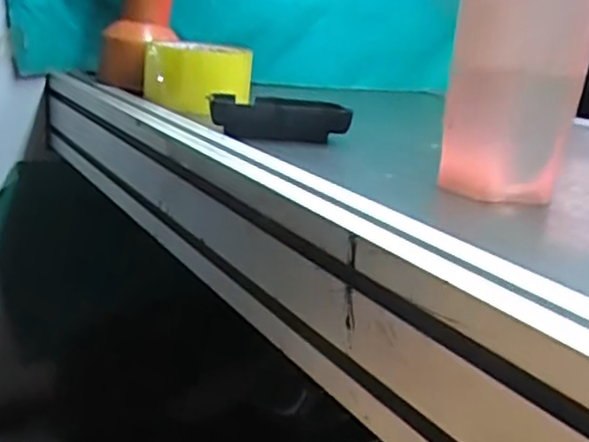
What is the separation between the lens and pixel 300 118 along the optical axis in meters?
0.496

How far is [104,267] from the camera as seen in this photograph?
2.343 ft

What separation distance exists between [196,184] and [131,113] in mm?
130

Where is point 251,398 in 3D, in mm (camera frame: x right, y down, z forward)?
(-50, 204, 756)

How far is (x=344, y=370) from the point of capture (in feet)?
0.953

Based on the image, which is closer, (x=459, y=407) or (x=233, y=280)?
(x=459, y=407)

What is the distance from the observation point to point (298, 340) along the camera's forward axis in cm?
31.8

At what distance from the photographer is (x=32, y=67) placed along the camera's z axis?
26.38 inches

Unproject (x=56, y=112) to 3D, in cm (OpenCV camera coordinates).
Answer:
(-24.2, -11.0, 66.5)

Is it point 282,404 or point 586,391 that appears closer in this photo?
point 586,391

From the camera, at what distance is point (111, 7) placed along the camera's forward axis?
66.9cm

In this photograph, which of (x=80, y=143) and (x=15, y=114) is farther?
(x=15, y=114)

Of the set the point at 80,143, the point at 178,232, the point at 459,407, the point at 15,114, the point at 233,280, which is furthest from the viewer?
the point at 15,114

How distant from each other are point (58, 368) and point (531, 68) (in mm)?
652

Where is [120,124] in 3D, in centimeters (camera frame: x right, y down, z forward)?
(-13.5, -7.5, 51.2)

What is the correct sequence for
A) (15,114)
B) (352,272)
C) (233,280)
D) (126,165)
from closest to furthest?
(352,272), (233,280), (126,165), (15,114)

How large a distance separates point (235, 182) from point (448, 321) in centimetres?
16.1

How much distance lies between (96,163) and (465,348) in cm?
42.5

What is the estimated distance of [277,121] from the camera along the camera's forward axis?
1.614 feet

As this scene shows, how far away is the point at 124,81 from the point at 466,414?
1.580ft

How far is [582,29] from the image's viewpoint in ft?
1.042

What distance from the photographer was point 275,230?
0.323 m
